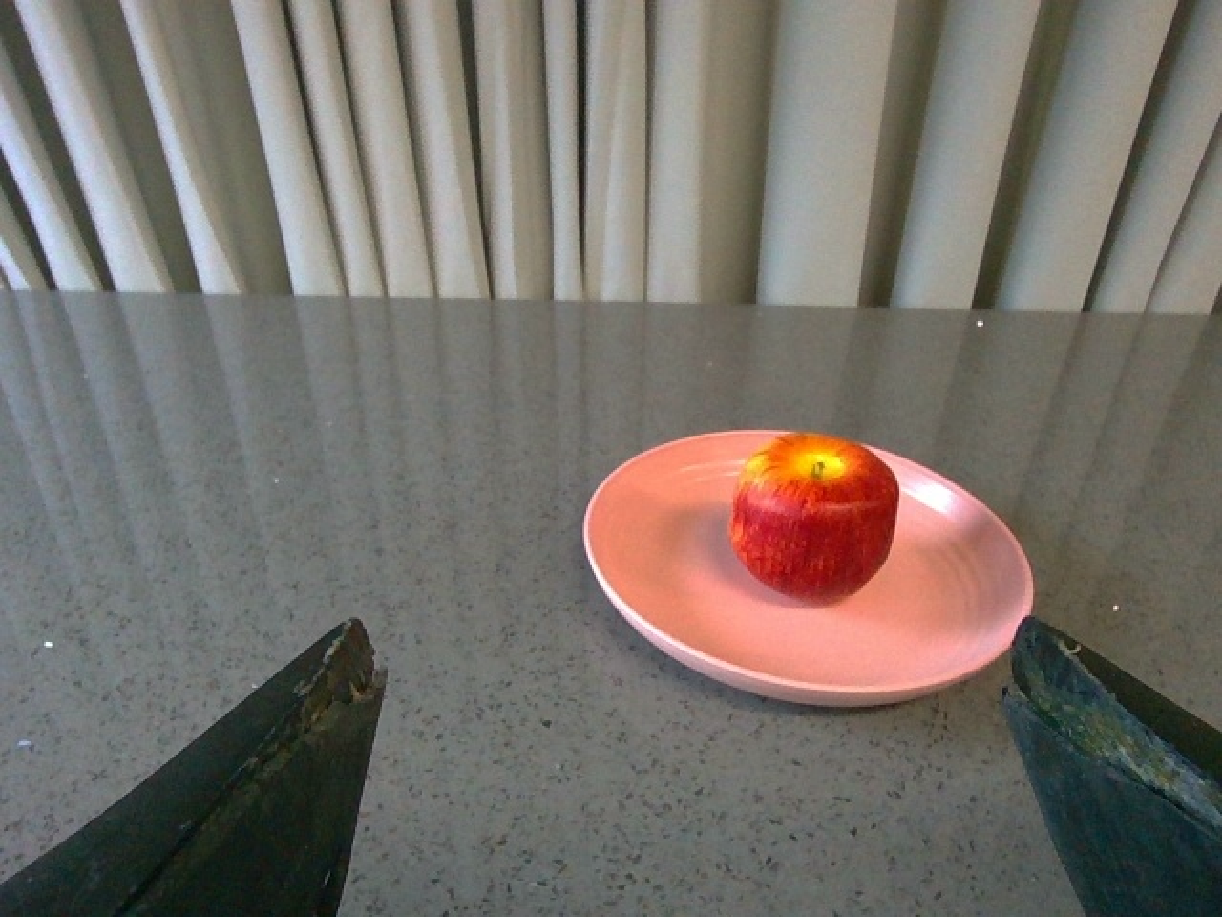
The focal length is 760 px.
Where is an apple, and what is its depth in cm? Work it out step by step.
Position in the image: (816, 497)
Endpoints: (733, 497), (892, 537)
Size in pixels = sqrt((892 - 733)^2 + (537 - 497)^2) = 164 px
Actual size ≈ 6.7 cm
Distance from the camera = focal length * actual size / size in pixels = 760 * 6.7 / 164 = 31.0 cm
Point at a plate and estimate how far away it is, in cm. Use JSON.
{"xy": [944, 606], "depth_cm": 33.5}
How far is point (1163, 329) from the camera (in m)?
0.709
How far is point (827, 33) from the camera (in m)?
0.618
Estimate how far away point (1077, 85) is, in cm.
62.8
